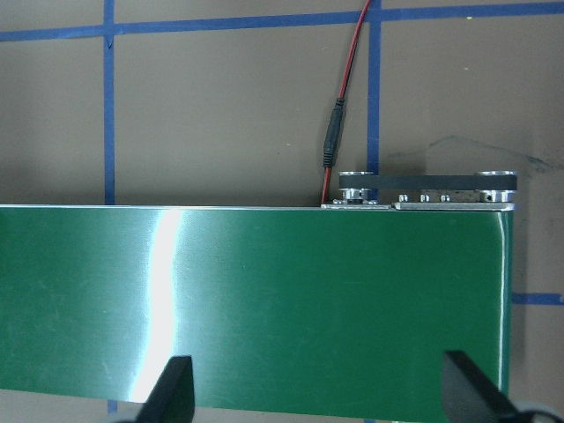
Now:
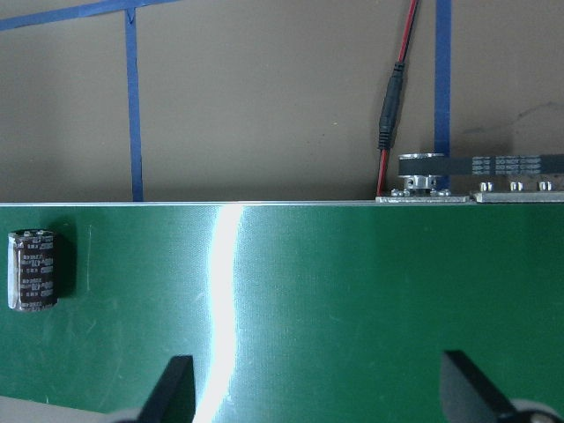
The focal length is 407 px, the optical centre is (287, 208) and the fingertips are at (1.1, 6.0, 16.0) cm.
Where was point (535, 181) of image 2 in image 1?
[439, 195]
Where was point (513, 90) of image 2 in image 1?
[425, 125]
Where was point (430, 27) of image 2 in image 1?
[364, 73]
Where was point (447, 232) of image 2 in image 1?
[374, 232]
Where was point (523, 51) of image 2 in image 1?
[433, 96]
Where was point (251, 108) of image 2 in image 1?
[217, 128]
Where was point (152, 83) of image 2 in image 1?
[127, 101]
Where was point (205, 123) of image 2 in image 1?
[176, 138]
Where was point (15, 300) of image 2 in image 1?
out of view
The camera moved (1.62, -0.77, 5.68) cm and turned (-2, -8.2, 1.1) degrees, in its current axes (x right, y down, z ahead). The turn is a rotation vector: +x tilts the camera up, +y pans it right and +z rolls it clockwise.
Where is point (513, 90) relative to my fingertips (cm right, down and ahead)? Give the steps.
Same point in image 1: (425, 125)
Lens distortion: small
Corrected for the turn = (425, 125) rotated by (2, 8.2, -1.1) degrees = (493, 101)
Disparity in x = 493 - 513 = -20 px
Pixels from centre = 493 - 287 = 206 px
Depth = (focal length * move right - pixels from centre * move ahead) / disparity = (407 * 1.62 - 206 * 5.68) / (-20) = (659.34 - 1170.08) / (-20) = -510.74 / (-20) = 25.5 cm
Right of the camera = (x - centre x) * depth / focal length = (513 - 287) * 25.5 / 407 = 14.2 cm
Down from the camera = (y - centre y) * depth / focal length = (90 - 208) * 25.5 / 407 = -7.4 cm
Offset = (right, down, depth) - fingertips = (14.2, -7.4, 25.5) - (1.1, 6.0, 16.0) = (13.1, -13.4, 9.5) cm
Between the fingers? no
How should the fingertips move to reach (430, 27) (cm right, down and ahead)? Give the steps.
Same point in image 1: (364, 73)
Lens distortion: small
Corrected for the turn = (364, 73) rotated by (2, 8.2, -1.1) degrees = (425, 49)
Disparity in y = 49 - 27 = 22 px
Pixels from centre = 49 - 208 = -159 px
Depth = (focal length * move down - pixels from centre * move ahead) / disparity = (407 * (-0.77) - (-159) * 5.68) / 22 = (-313.39 - (-903.12)) / 22 = 589.73 / 22 = 26.8 cm
Right of the camera = (x - centre x) * depth / focal length = (430 - 287) * 26.8 / 407 = 9.4 cm
Down from the camera = (y - centre y) * depth / focal length = (27 - 208) * 26.8 / 407 = -11.9 cm
Offset = (right, down, depth) - fingertips = (9.4, -11.9, 26.8) - (1.1, 6.0, 16.0) = (8.3, -17.9, 10.8) cm
Between the fingers? no
